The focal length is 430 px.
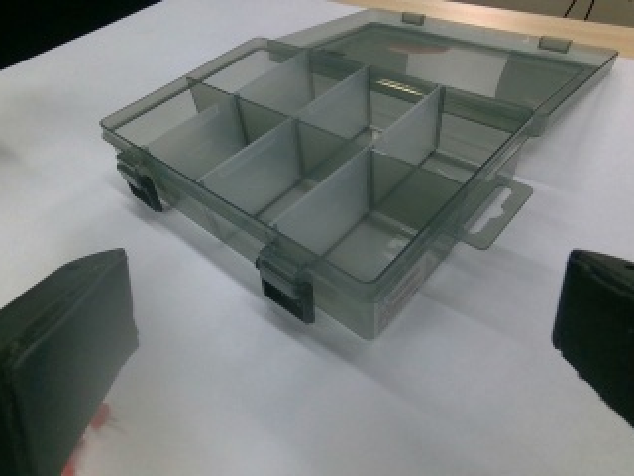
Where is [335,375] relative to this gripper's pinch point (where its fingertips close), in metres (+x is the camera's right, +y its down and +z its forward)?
(0.002, 0.047, 0.055)

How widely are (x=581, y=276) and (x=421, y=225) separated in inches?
5.02

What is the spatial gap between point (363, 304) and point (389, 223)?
0.252ft

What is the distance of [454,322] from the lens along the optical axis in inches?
7.04

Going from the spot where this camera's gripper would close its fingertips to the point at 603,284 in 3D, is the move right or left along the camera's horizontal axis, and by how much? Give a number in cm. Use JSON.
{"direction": "right", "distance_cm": 4.5}

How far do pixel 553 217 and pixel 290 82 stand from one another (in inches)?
6.83

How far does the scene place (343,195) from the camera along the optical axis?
200 millimetres

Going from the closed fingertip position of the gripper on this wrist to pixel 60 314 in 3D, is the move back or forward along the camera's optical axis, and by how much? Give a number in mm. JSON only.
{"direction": "back", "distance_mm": 50}

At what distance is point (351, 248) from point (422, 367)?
0.07 m

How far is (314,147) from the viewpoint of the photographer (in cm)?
22.8

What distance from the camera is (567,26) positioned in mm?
392

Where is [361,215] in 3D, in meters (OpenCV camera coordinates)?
(0.023, -0.012, 0.222)

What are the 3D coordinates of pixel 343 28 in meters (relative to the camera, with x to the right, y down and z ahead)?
(0.024, -0.188, 0.388)

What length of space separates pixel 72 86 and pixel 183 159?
0.737ft

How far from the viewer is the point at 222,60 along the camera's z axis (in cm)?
28.8

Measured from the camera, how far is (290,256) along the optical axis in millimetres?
163

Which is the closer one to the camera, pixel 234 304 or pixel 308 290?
pixel 308 290

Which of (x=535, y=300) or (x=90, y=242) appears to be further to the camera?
(x=90, y=242)

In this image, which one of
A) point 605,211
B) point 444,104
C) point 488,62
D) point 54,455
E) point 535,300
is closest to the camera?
point 54,455

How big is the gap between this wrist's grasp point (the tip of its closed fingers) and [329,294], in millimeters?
52

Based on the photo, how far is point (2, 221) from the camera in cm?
26.0

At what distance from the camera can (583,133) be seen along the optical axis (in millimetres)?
252

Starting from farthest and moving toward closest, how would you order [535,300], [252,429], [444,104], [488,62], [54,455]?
[488,62], [444,104], [535,300], [252,429], [54,455]

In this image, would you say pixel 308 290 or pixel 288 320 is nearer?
pixel 308 290

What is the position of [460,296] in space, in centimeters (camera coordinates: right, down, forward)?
(6.2, 2.5, 18.7)

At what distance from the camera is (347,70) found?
0.27 meters

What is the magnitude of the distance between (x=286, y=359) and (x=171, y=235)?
10.2cm
